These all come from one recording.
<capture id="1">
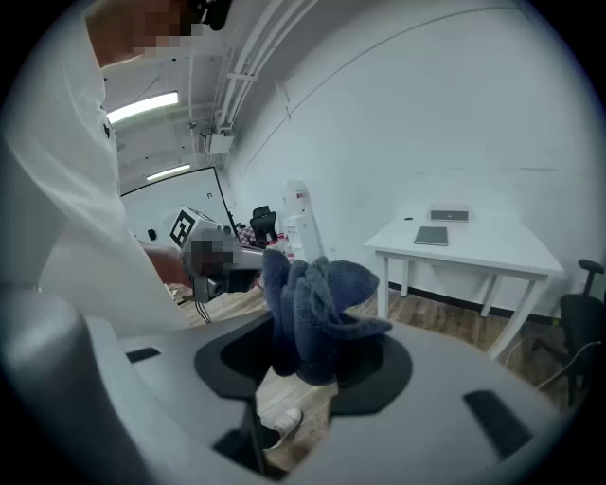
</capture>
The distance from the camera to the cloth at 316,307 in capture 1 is 77 mm.
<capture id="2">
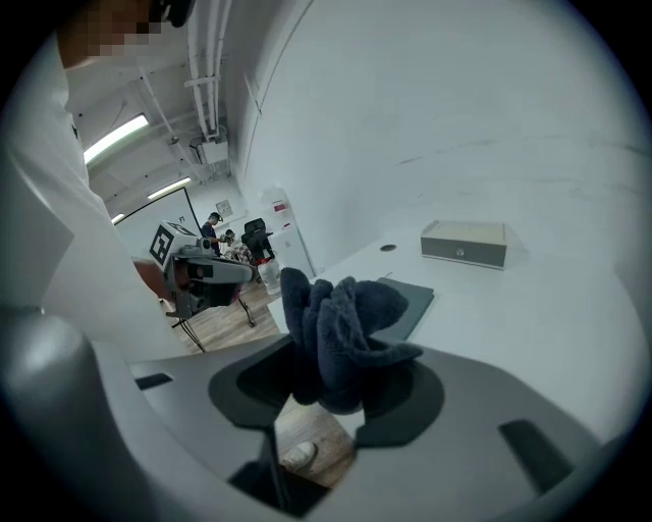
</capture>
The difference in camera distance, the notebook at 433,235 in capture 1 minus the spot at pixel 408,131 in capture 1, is -183 mm.
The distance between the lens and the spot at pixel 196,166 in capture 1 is 3270 mm.
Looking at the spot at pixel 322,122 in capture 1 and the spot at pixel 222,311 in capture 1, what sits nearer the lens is the spot at pixel 322,122 in capture 1.
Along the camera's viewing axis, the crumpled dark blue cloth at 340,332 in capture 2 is 76 mm out.
